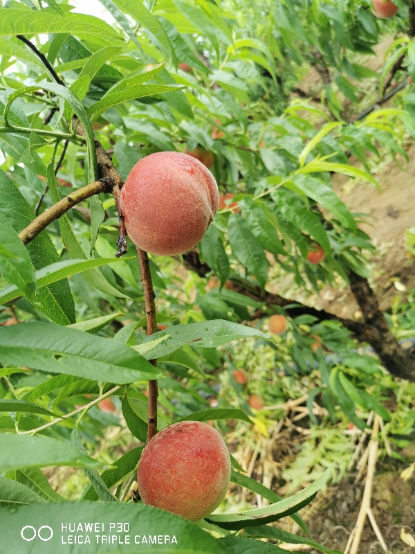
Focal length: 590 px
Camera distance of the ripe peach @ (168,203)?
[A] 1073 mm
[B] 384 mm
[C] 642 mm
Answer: [B] 384 mm
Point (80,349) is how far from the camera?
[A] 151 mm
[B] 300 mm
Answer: [B] 300 mm
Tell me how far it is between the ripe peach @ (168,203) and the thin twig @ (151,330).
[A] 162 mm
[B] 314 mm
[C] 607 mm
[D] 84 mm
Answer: [D] 84 mm
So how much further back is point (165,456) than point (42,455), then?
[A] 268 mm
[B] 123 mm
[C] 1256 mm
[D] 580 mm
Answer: [B] 123 mm
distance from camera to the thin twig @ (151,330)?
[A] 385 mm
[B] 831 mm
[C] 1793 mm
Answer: [A] 385 mm
